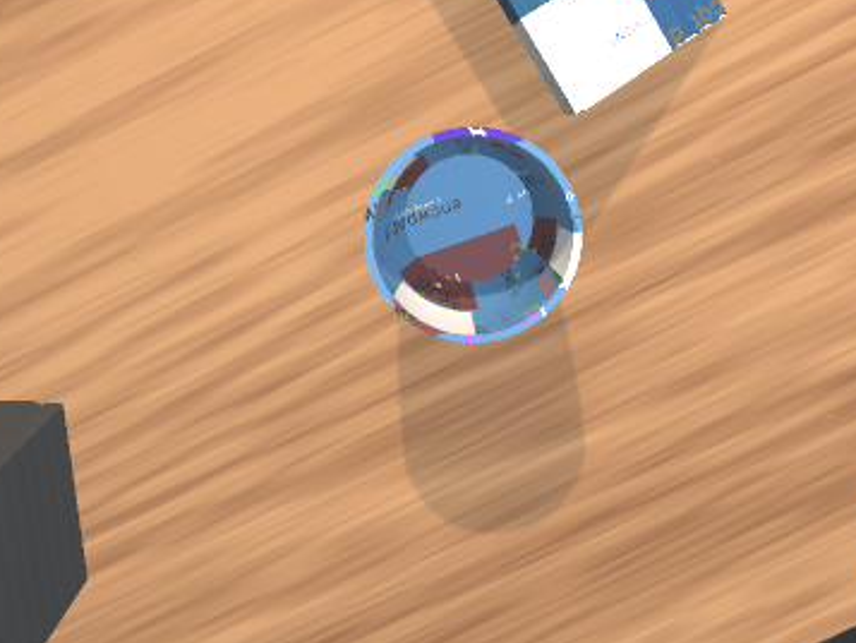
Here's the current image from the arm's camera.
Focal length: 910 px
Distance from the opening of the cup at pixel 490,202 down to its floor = 0.040 m
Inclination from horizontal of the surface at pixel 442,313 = 83°
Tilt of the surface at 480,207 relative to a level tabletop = 0°
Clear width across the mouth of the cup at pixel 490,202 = 0.053 m
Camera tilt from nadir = 13°
